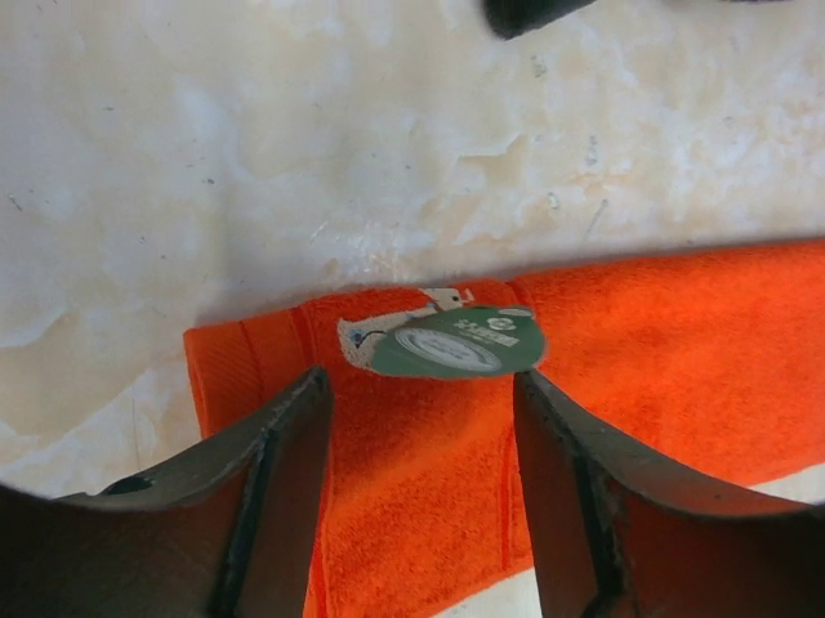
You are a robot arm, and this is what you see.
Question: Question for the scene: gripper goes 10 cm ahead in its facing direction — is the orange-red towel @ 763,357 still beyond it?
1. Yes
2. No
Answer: 2

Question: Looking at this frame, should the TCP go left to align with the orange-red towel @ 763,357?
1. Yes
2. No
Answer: 2

